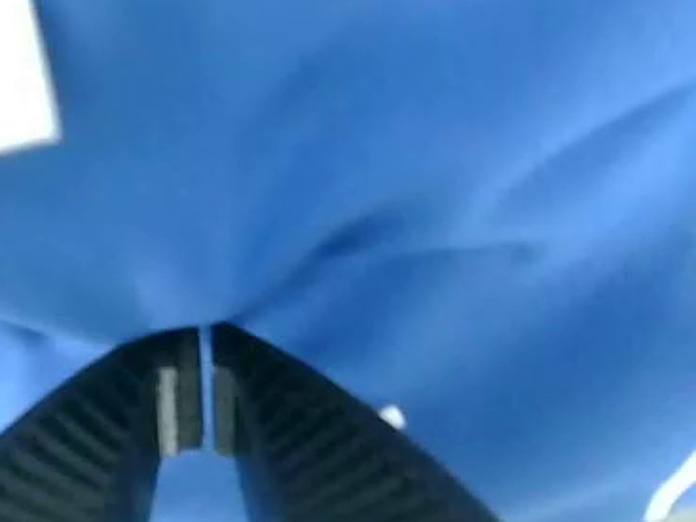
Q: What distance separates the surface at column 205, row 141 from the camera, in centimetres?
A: 10.4
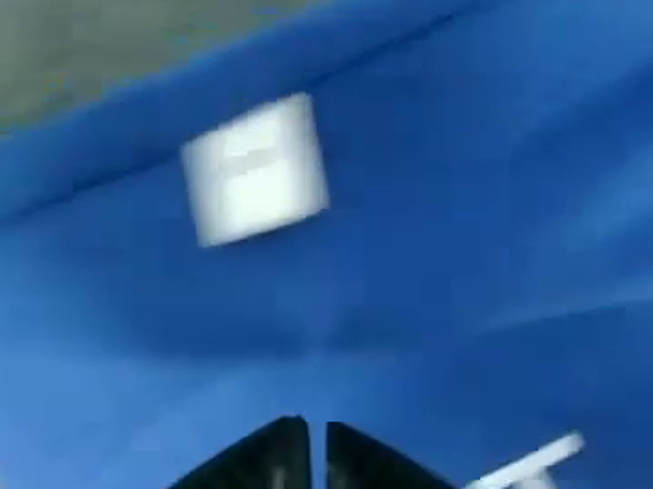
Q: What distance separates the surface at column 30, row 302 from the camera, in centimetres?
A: 15.2
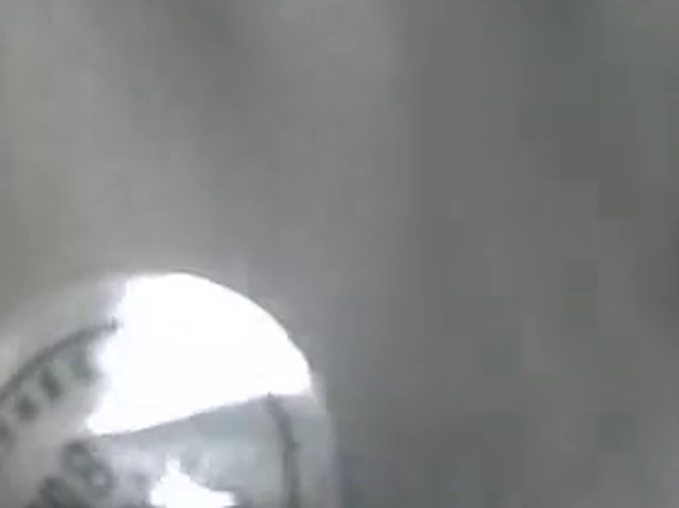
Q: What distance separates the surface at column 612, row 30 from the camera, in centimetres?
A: 10.6
